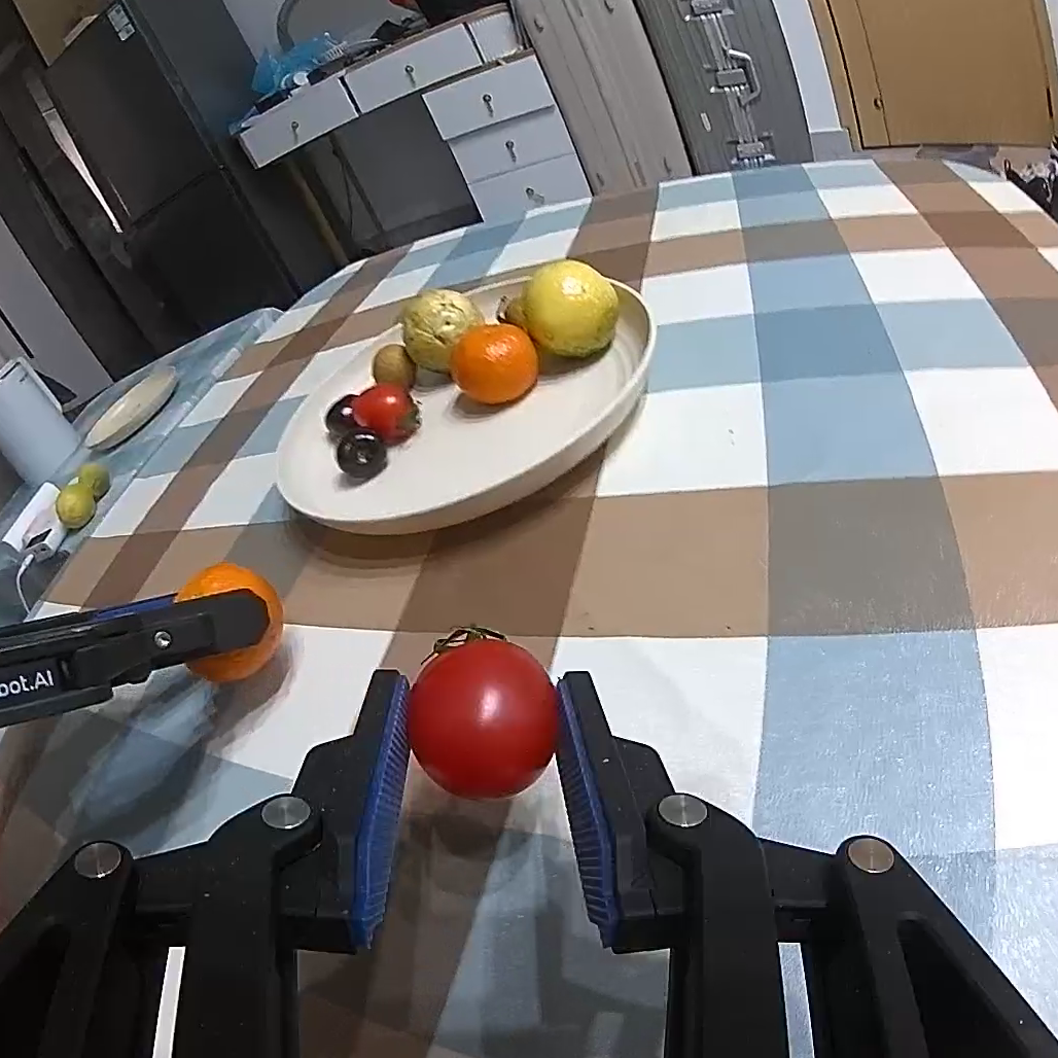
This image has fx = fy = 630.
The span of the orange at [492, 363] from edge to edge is 2 inches.
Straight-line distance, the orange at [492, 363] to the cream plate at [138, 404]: 38 inches.
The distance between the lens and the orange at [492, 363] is 13 inches.
